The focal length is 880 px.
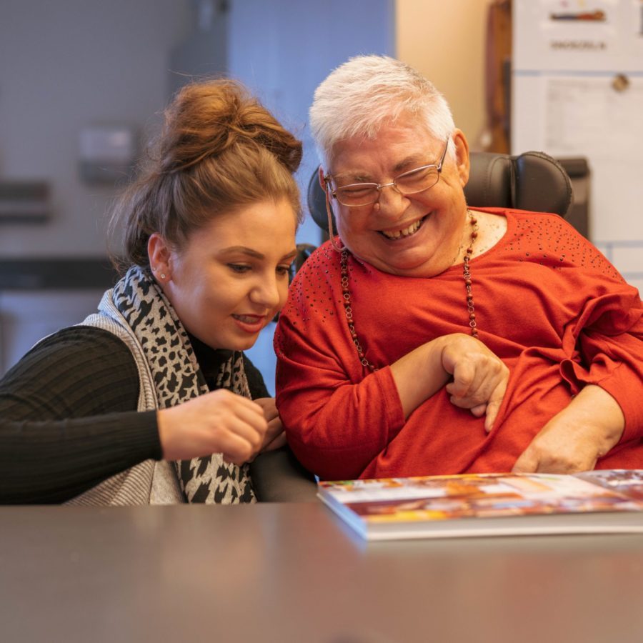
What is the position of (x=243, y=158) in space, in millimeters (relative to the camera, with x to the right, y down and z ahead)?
(-115, -241, 1306)

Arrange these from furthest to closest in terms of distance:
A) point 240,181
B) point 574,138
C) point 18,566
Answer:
1. point 574,138
2. point 240,181
3. point 18,566

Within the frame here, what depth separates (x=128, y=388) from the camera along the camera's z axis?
1.19 m

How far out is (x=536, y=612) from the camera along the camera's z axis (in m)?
0.64

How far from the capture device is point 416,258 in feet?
4.71

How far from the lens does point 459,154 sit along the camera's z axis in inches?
59.0

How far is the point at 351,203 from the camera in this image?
4.66 feet

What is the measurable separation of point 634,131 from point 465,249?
2.69m

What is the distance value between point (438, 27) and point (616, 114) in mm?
892

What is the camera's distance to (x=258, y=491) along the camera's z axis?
135 cm

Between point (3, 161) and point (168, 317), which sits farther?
point (3, 161)

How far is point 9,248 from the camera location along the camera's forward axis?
14.7 ft

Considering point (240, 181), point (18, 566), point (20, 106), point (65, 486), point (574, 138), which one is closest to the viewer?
point (18, 566)

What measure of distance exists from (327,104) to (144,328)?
458 mm

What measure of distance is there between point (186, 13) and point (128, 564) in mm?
4335

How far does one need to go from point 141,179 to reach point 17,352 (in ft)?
10.7

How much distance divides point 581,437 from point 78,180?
3774 millimetres

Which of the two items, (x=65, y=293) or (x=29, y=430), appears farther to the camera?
(x=65, y=293)

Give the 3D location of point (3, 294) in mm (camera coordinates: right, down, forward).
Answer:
(-1608, -136, 4461)

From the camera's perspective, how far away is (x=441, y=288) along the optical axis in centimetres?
142

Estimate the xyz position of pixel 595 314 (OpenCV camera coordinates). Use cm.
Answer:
(44, -1, 143)

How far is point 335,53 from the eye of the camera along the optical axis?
13.8ft

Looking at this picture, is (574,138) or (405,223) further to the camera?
(574,138)
